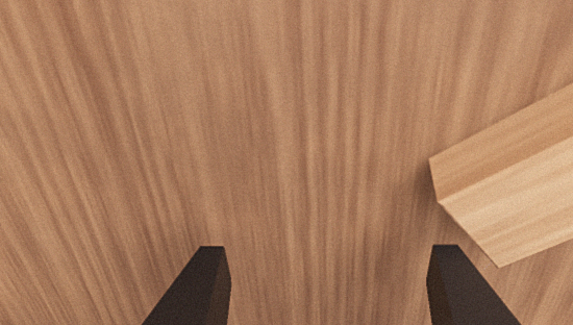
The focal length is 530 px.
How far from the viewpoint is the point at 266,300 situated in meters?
0.159

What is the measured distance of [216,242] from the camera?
14.4 cm

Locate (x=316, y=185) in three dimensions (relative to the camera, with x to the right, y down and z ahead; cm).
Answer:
(0.7, 0.6, 12.8)

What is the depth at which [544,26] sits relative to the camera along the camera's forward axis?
97 millimetres

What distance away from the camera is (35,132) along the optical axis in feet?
0.406

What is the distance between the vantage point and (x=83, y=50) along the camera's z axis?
0.356 ft

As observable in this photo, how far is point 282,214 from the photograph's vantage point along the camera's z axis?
0.442 feet

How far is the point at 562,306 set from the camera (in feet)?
0.495

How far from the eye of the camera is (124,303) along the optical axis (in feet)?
0.543

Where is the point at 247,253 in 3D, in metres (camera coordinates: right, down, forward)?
(-0.011, 0.025, 0.146)

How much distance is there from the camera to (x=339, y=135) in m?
0.117
